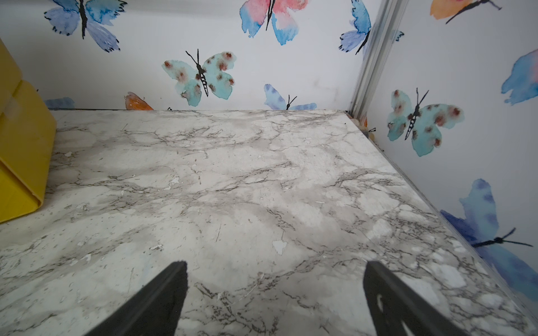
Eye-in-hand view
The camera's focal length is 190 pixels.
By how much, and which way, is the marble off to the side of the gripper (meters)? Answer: 0.005 m to the left
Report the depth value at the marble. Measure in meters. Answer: Around 0.249 m
